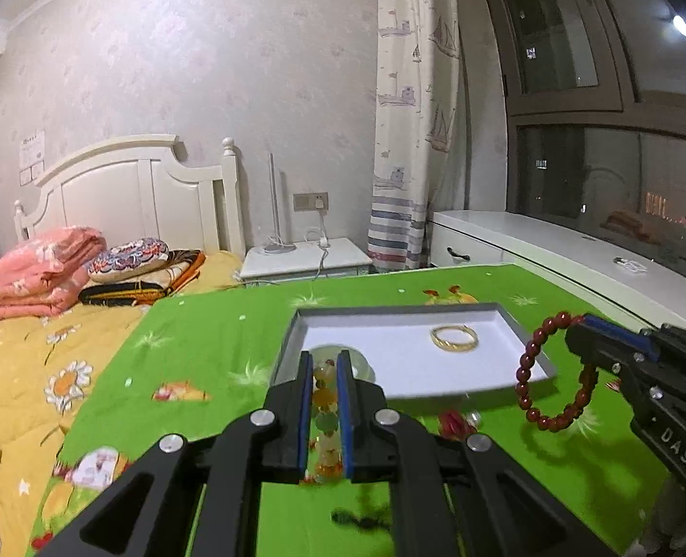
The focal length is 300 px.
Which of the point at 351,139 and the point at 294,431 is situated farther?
the point at 351,139

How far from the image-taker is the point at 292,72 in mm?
1223

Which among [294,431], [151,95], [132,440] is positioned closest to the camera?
[294,431]

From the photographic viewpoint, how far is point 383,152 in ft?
3.94

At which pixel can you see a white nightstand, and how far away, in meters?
(306, 259), 1.247 meters

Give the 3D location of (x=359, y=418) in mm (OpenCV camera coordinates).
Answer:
(5, 41, 80)

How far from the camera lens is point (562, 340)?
34.2 cm

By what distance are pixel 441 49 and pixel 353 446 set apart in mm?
1173

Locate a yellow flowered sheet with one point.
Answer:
[13,380]

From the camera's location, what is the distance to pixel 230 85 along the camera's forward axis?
117.6cm

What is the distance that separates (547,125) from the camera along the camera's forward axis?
33.08 inches

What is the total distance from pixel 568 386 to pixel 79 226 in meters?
1.98

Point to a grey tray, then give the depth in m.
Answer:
[495,356], 0.328 m

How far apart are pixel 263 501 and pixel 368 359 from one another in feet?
0.66

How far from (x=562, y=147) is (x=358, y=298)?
1.01m

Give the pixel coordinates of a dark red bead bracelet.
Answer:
(556, 373)

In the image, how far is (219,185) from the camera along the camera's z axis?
1.31 metres

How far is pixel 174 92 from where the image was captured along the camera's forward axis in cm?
111.3

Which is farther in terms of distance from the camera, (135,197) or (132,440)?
(135,197)

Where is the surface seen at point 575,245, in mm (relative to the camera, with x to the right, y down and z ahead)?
(609, -89, 599)

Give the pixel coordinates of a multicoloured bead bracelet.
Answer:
(323,399)

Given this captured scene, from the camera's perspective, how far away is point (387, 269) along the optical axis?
1271mm

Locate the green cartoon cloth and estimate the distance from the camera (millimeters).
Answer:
(229,336), 392 millimeters
